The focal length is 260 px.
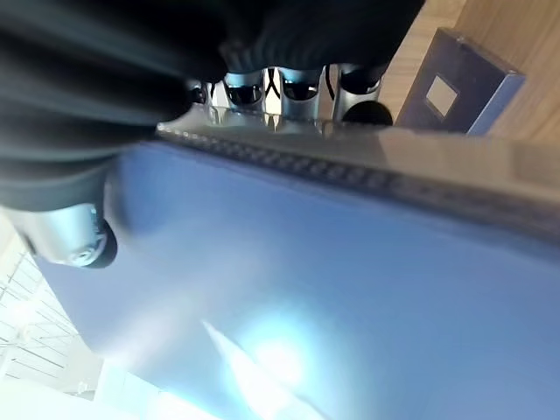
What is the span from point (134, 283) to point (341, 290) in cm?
8.1

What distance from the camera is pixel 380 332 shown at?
0.07 m

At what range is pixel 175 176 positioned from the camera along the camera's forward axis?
67mm

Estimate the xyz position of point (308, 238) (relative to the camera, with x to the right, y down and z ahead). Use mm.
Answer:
(8, 4, 60)

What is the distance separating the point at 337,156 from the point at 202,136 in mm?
35

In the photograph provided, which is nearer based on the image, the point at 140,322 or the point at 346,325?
the point at 346,325

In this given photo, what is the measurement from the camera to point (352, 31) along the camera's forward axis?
6.4cm

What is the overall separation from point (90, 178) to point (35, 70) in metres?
0.03

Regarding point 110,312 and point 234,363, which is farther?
point 110,312

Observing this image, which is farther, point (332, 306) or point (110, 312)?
point (110, 312)

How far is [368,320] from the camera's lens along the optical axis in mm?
65

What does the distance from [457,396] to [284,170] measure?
0.246 feet

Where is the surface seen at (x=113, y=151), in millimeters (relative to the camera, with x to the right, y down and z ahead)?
(-38, -16, 63)

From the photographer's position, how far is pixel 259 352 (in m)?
0.09

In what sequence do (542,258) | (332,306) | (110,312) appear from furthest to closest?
(110,312) > (332,306) > (542,258)

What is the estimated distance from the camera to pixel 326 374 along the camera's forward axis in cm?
8.5

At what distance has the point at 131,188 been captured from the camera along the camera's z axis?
0.242 ft

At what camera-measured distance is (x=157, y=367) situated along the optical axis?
0.14 m

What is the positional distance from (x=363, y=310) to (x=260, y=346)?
43 mm

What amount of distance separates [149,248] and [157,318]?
42 mm

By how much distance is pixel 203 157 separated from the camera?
63 millimetres

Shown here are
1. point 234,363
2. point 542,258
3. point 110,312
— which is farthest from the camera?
point 110,312

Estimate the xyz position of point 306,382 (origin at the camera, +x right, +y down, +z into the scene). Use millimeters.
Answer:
(12, 56, 91)
